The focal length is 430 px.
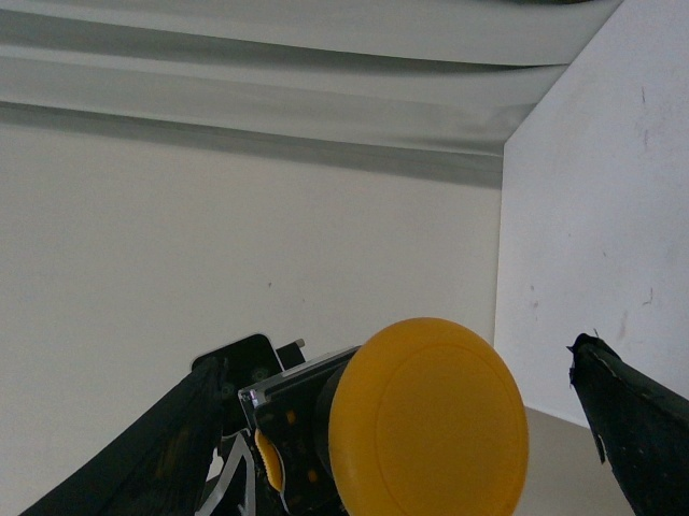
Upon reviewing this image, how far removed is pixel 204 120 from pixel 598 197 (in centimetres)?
68.0

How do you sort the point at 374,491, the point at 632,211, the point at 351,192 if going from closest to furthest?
the point at 374,491 < the point at 632,211 < the point at 351,192

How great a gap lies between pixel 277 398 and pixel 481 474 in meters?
0.053

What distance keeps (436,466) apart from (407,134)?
31.70 inches

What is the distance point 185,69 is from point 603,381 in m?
0.701

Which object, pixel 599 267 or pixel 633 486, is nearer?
pixel 633 486

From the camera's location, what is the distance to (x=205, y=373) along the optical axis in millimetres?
91

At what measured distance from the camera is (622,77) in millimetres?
487

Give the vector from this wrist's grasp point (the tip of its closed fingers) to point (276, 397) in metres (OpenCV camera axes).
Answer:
(-0.025, 0.011, 0.005)

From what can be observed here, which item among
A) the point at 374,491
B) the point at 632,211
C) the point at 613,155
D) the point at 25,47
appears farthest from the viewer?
the point at 25,47

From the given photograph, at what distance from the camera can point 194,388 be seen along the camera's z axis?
0.282ft

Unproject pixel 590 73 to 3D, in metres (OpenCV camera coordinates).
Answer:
(0.320, -0.248, 0.555)

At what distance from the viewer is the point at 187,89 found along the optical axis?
71.5cm

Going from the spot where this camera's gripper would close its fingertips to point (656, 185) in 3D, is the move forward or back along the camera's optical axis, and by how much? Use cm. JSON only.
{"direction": "forward", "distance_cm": 31.6}

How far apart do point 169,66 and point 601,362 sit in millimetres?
706

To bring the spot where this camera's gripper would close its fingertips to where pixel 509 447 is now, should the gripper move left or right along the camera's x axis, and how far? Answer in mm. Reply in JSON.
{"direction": "right", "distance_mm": 20}

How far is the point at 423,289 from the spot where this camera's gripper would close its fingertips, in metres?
0.739

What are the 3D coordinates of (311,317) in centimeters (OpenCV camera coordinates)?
(-6.3, 10.3, 81.0)

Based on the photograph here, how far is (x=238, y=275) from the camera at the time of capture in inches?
32.18

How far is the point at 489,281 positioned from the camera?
0.832 metres

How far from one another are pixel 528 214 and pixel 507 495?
71.2 centimetres

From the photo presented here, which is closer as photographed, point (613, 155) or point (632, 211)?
point (632, 211)

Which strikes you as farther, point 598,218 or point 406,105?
point 406,105

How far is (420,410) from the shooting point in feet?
0.229

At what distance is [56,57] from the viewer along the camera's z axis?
0.644 meters

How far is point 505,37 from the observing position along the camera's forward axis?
0.546m

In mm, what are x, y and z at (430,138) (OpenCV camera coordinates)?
(163, -241, 822)
